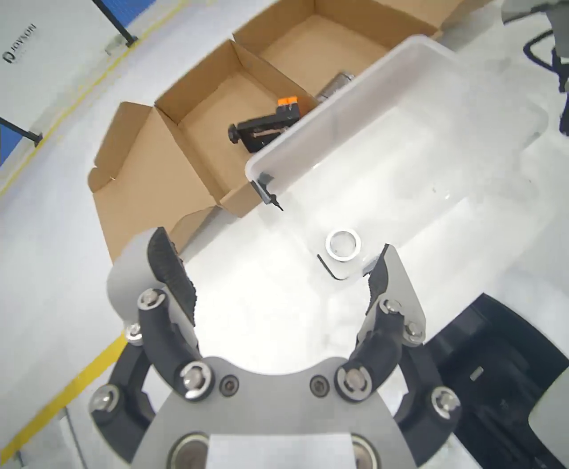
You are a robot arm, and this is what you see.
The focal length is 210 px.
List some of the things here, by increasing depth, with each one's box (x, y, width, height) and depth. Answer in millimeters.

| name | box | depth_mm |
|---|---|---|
| clear plastic bin | [245, 36, 303, 243] | 318 |
| black orange device | [228, 96, 74, 57] | 378 |
| cardboard box | [88, 41, 229, 219] | 385 |
| cardboard box | [234, 0, 255, 96] | 430 |

